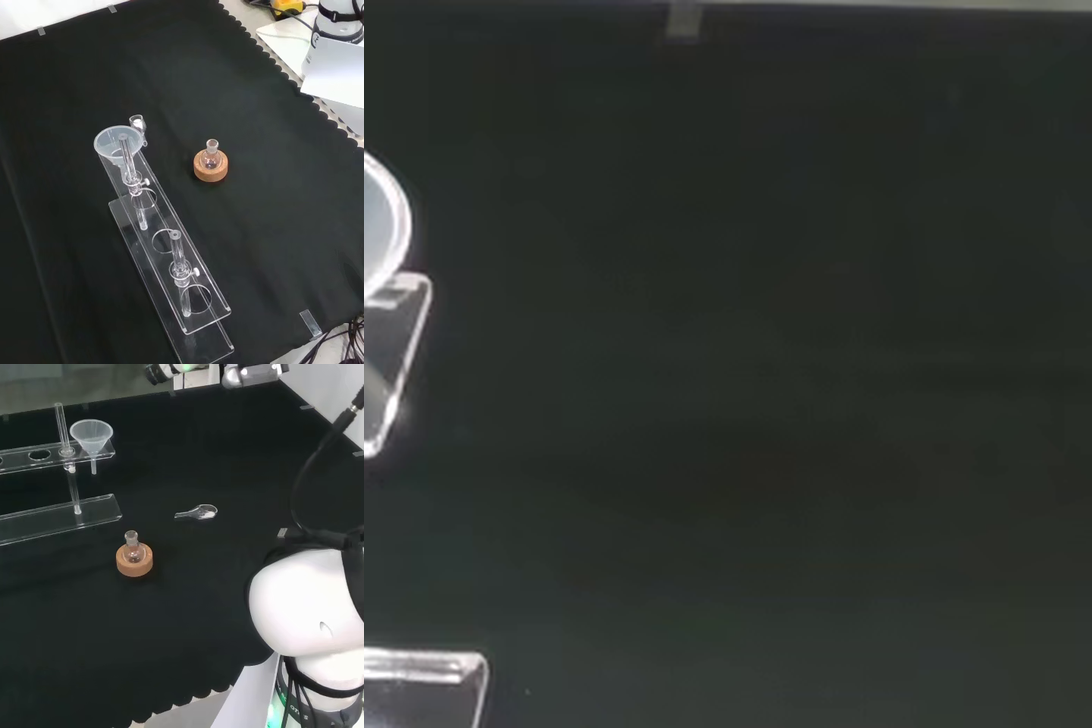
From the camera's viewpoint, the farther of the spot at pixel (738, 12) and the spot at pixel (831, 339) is the spot at pixel (738, 12).
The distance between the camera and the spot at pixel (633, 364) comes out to 73.6 cm.
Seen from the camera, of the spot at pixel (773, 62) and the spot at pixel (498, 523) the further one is the spot at pixel (773, 62).
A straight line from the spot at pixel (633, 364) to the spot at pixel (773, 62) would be 27.4 cm long.
